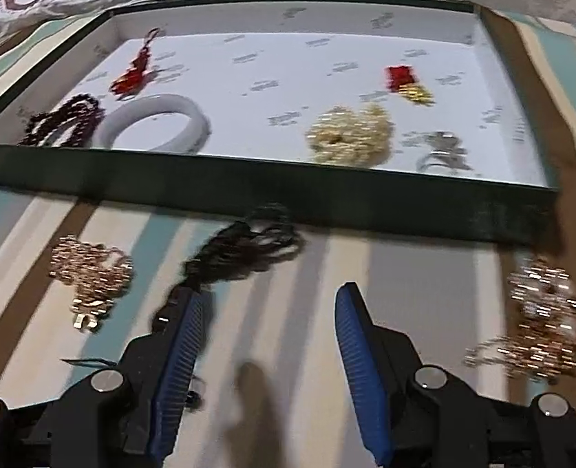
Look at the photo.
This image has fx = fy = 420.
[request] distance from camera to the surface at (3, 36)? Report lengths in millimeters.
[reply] about 496 mm
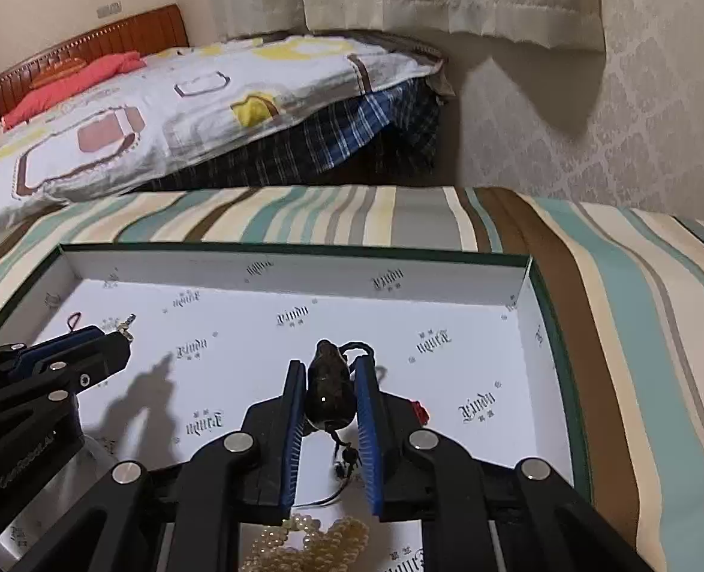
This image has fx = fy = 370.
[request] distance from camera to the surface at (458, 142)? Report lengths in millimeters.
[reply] about 850 mm
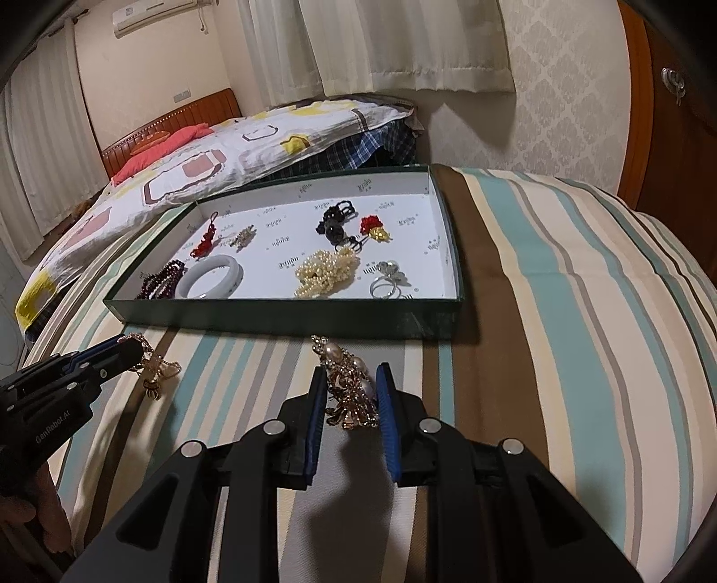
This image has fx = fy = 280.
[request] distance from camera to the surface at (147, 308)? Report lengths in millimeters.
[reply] about 189 mm
